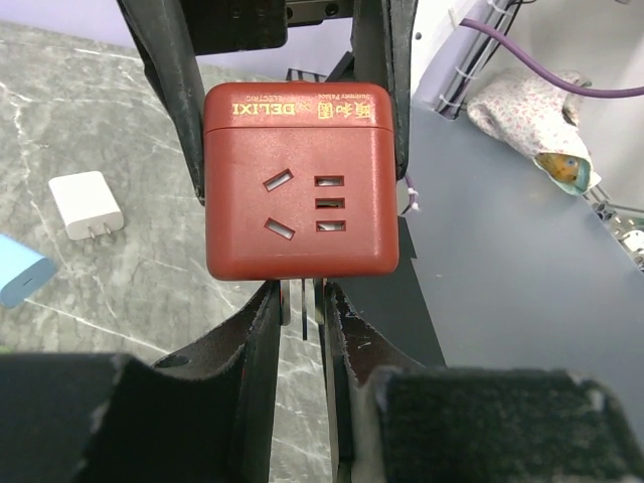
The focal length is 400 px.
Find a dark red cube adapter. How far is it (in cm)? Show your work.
Pixel: (300, 166)
Endpoints: (299, 81), (302, 278)
Size in the image = √((302 − 299)² + (278 − 81)²) = 197 px
Real size ≈ 5.5 cm
Depth = focal length × real size ÷ size in the image = 400 × 5.5 ÷ 197 = 11.2 cm
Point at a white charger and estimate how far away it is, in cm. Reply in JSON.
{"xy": [88, 206], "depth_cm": 34.5}
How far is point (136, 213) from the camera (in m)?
0.387
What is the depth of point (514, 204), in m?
0.592
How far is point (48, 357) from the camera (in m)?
0.034
